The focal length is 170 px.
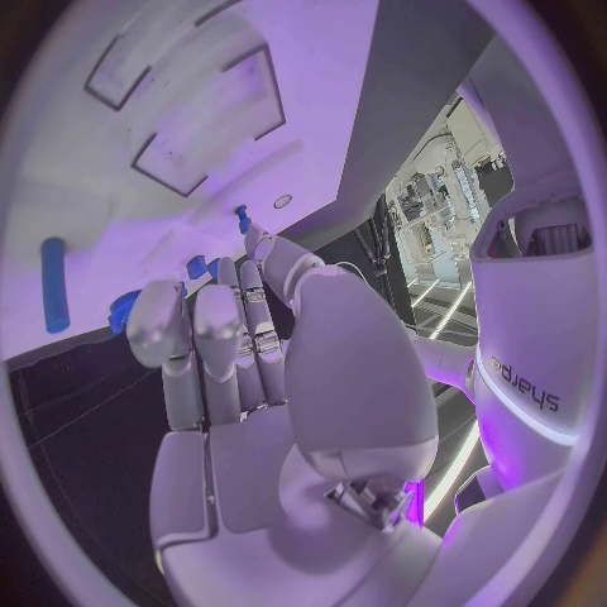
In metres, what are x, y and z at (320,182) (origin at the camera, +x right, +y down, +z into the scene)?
(0.028, -0.115, 0.184)

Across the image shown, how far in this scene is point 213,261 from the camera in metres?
0.22

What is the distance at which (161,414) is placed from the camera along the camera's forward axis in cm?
55.4

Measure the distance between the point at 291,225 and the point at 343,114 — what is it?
18.5cm

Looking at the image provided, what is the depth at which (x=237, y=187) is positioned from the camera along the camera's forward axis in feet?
0.39

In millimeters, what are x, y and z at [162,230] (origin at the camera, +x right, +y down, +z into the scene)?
(-111, -48, 111)

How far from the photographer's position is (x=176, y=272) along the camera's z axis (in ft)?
0.59

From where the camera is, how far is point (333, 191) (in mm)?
228

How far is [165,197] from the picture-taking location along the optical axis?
0.09 metres

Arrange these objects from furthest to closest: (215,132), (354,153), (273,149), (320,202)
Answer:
(320,202) → (354,153) → (273,149) → (215,132)

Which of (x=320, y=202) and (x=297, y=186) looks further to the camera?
(x=320, y=202)

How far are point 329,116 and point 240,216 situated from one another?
3.97 inches

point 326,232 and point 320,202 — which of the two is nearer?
point 320,202

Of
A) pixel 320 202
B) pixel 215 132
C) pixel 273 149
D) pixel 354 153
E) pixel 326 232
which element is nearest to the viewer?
pixel 215 132

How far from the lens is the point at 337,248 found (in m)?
0.68

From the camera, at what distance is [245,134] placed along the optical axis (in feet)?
0.22

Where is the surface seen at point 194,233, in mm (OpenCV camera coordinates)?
(-99, -54, 142)

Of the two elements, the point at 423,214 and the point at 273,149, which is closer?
the point at 273,149

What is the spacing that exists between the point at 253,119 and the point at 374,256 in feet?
2.37

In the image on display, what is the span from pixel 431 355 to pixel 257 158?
0.52 metres

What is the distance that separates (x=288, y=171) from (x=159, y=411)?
2.864 ft

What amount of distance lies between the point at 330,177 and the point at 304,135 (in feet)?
0.29

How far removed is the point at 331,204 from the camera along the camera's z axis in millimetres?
274
